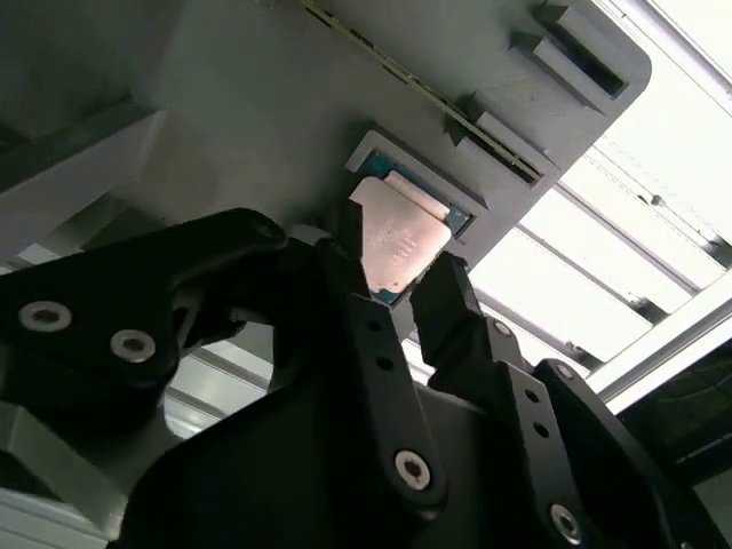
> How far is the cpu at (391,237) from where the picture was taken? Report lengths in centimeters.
About 18.1 cm.
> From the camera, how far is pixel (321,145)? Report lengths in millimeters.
177 mm from the camera.
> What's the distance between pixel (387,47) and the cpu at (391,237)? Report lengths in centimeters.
roughly 6.9 cm
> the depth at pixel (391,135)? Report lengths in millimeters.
Somewhere near 173 mm.
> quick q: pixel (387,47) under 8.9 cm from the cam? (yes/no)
no
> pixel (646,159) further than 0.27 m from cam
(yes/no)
no
